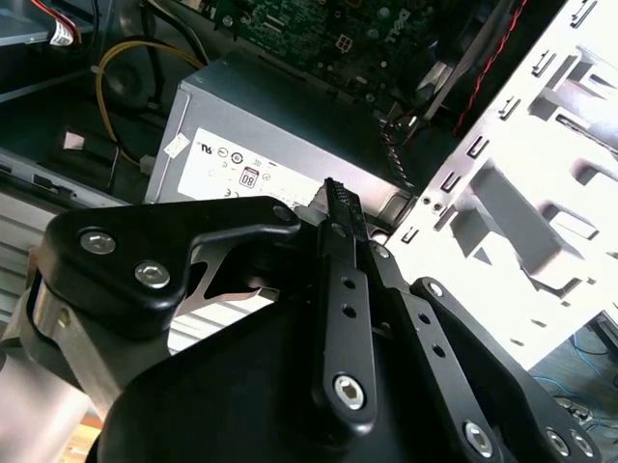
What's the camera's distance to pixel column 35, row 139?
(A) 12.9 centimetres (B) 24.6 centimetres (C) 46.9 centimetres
B
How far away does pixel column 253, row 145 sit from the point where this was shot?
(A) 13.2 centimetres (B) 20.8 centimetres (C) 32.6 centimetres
B
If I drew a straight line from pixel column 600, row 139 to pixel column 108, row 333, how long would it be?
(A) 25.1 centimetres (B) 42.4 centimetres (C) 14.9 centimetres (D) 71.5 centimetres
B
